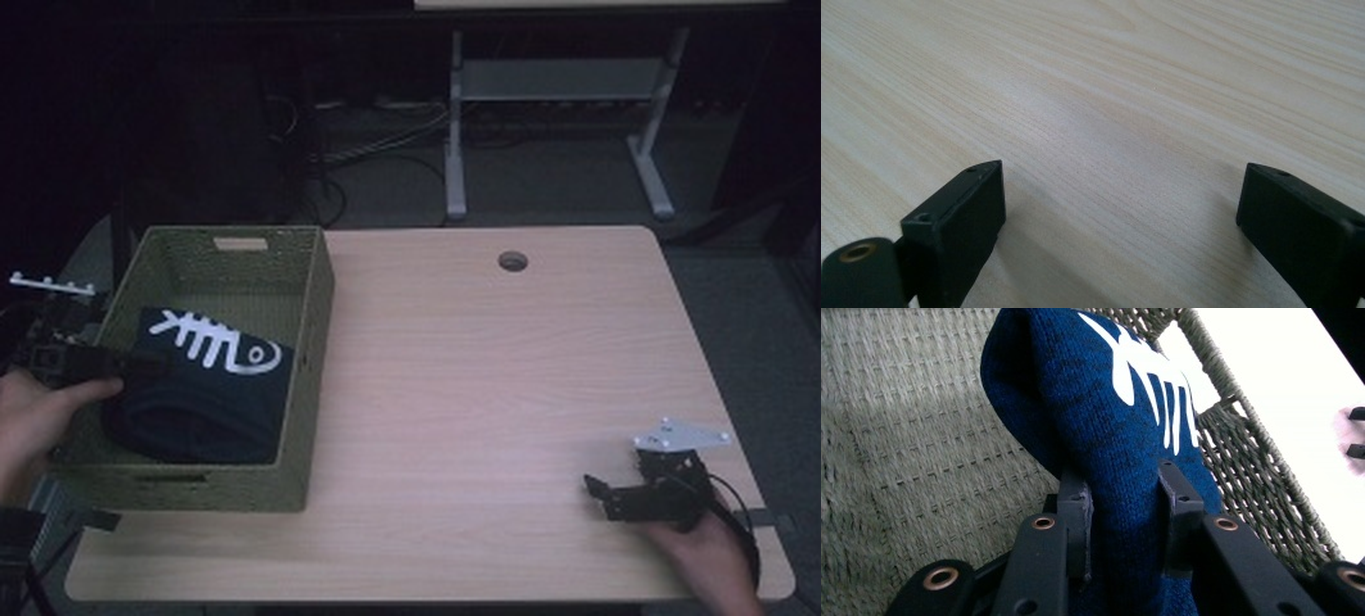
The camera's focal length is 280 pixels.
- Distance of pixel 1112,452 relative to the woven olive-green basket at 904,437? Measure in inches.
= 8.0
- Judge whether pixel 899,511 lies more than 20 inches away from the camera.
= No.
- I'm trying to figure out how much farther back pixel 950,520 is than pixel 1150,442. Any idea? Measure in inches.
= 4.6
- I need to know if pixel 835,399 is closer than 3.8 inches to the camera.
= No.
- Which is closer: pixel 830,475, the woven olive-green basket at 904,437?
= pixel 830,475
